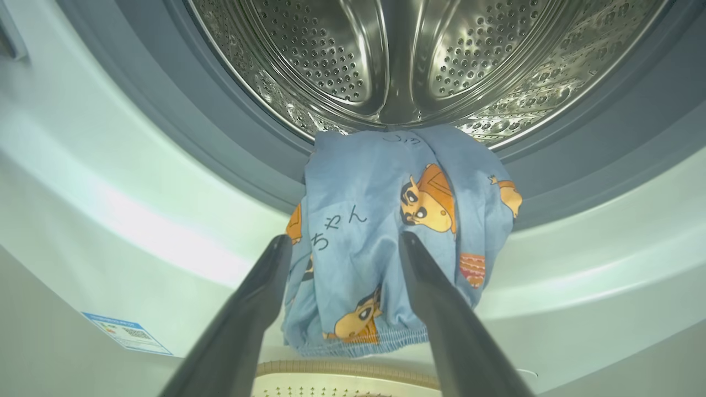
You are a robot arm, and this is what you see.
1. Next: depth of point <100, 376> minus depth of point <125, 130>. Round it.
0.19m
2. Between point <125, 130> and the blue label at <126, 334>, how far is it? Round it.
0.28m
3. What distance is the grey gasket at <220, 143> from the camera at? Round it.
0.15m
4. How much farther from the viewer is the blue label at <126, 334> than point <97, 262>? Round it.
0.10m
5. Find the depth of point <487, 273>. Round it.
0.16m
